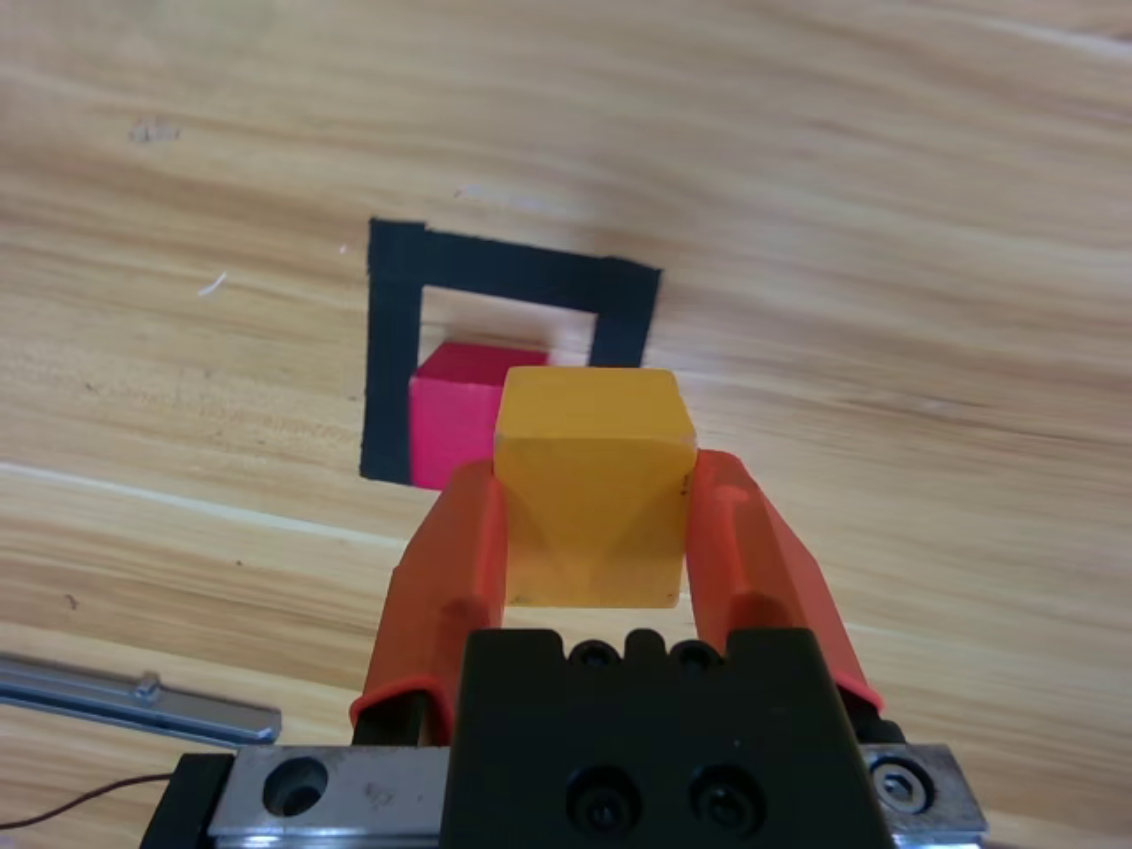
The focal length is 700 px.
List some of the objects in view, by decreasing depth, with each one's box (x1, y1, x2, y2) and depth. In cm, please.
metal rail: [0, 654, 281, 748]; 33.3 cm
black square tape frame: [361, 219, 662, 483]; 24.3 cm
red cube: [409, 343, 548, 490]; 21.7 cm

